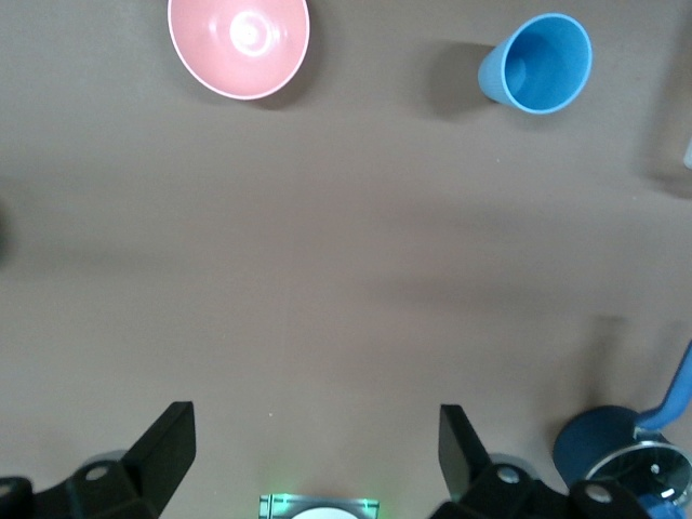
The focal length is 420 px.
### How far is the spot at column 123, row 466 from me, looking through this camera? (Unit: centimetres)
Depth: 11.1 centimetres.

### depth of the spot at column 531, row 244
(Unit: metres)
It's 0.546 metres away.

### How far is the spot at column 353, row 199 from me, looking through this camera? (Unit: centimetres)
I'd say 51.8 centimetres.

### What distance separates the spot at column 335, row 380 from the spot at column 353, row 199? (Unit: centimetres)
The distance is about 26.5 centimetres.

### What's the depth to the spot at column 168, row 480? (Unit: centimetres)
The camera is 12.7 centimetres from the spot at column 168, row 480.

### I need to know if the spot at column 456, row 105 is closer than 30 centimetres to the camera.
no

